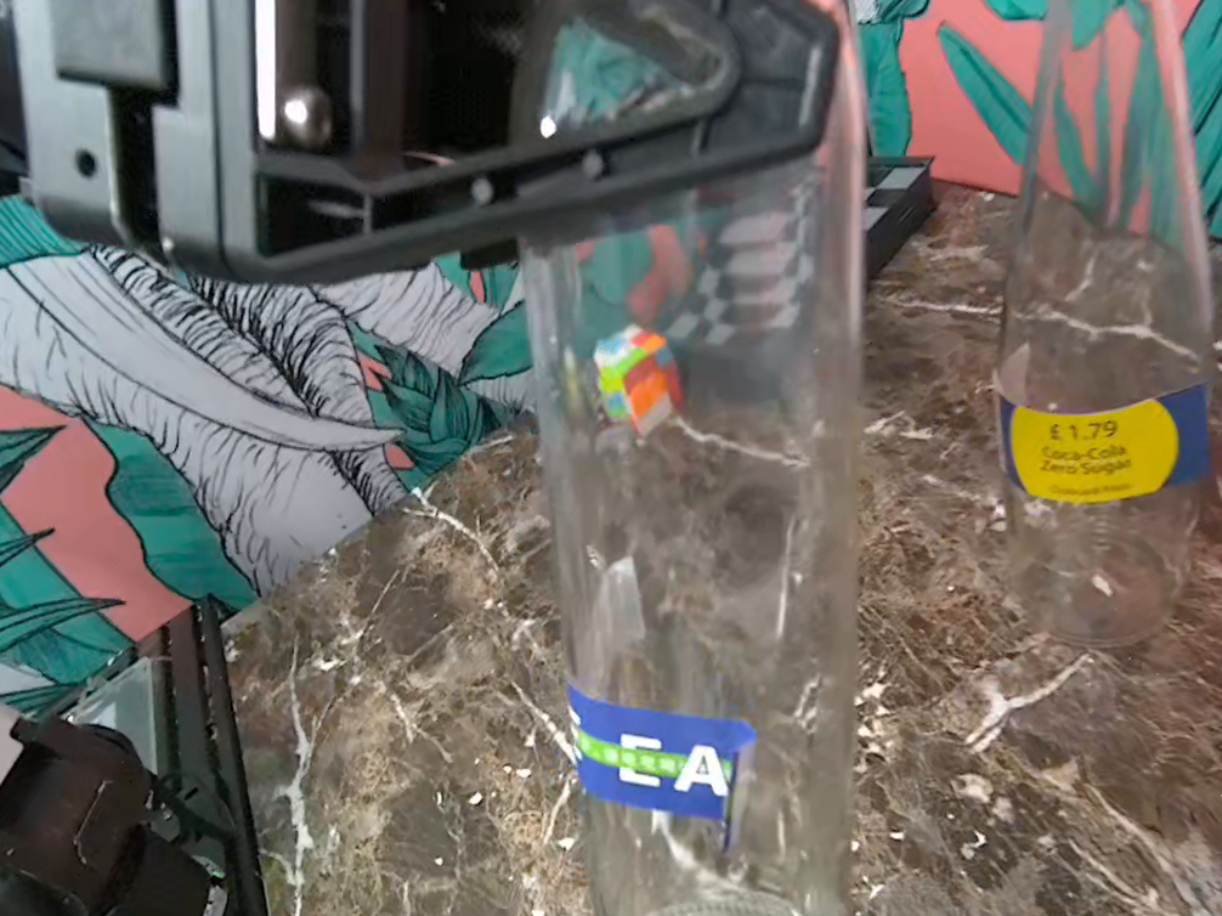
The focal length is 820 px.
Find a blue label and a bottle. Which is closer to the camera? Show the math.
Blue label: at (656, 759), depth ~ 14.9 cm
Bottle: at (1101, 379), depth ~ 28.8 cm
Compare the depths: 14.9 < 28.8
Closer: blue label
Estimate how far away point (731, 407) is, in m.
0.129
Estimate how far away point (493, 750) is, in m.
0.481
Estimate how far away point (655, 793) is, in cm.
15.2
